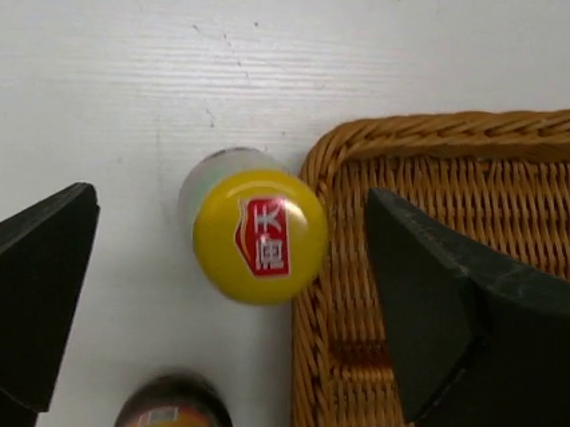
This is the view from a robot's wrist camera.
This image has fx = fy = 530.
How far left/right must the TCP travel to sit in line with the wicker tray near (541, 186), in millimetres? Around 184 millimetres to the right.
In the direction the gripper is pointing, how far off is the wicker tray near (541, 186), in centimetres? Roughly 9.8 centimetres.
